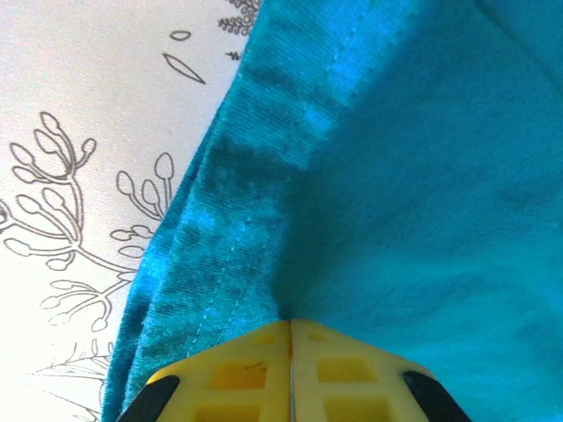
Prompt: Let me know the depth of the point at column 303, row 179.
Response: 8.2 centimeters

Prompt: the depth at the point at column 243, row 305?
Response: 9.1 centimeters

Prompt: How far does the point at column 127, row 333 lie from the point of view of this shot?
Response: 8.9 centimeters

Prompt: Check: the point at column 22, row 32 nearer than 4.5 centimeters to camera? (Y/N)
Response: N

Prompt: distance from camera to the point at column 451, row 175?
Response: 8.7 centimeters

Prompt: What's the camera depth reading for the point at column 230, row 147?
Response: 7.4 centimeters

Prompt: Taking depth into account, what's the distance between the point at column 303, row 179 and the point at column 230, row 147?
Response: 1.9 centimeters

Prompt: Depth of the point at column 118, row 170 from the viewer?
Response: 7.5 centimeters

